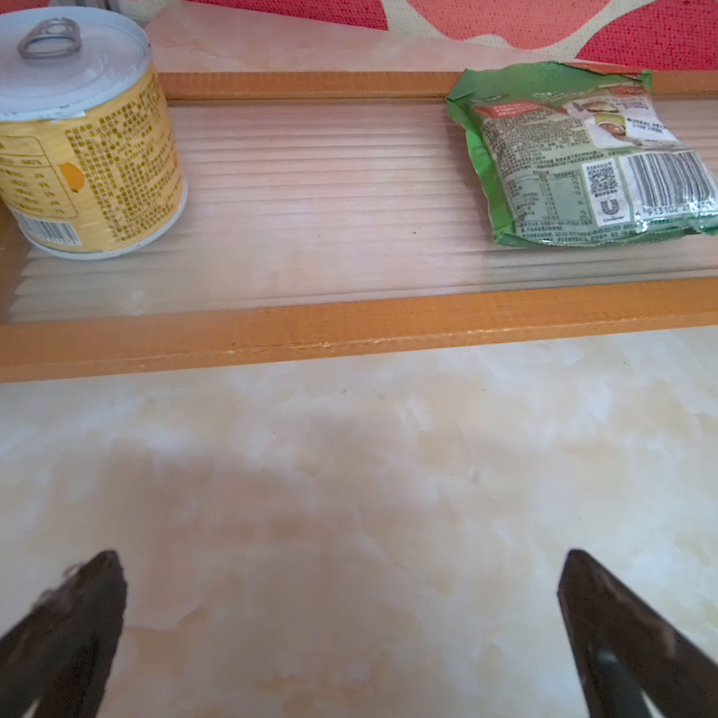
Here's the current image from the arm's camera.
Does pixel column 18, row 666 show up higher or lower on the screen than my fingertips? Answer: Lower.
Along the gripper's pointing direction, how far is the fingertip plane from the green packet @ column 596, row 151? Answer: 15.4 cm.
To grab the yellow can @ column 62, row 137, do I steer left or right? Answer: Left.
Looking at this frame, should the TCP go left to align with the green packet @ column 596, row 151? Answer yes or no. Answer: No.
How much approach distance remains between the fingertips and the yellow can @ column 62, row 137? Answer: 10.3 cm.
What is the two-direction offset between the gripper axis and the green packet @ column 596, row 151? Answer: Right by 11.8 cm / up by 6.1 cm.
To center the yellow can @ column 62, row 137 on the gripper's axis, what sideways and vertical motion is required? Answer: Left by 9.8 cm / up by 7.1 cm.
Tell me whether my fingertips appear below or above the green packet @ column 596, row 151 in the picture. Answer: Below.
